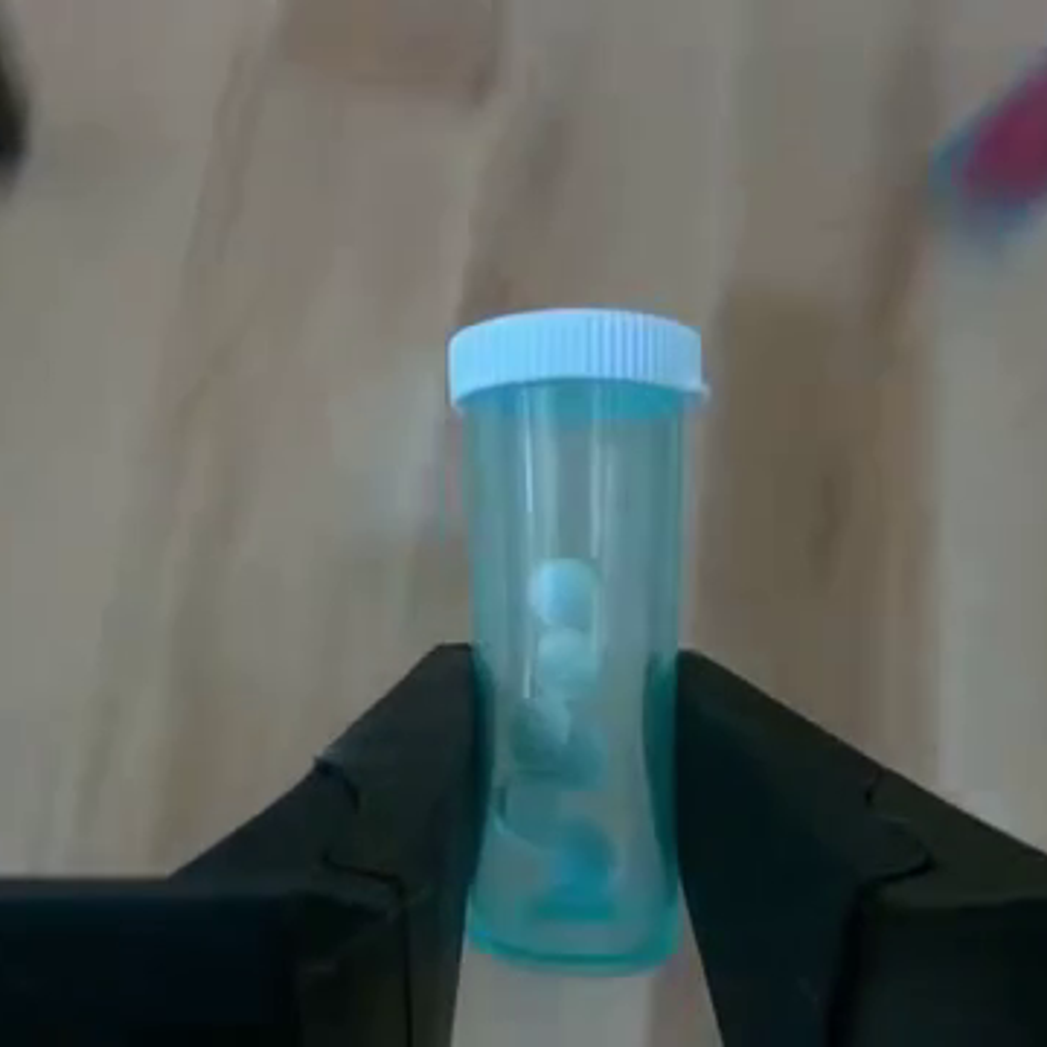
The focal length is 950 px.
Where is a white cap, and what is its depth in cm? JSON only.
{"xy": [559, 344], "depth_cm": 9.5}
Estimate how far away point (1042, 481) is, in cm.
17.4
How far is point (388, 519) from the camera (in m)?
0.144
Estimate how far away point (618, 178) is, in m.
0.167
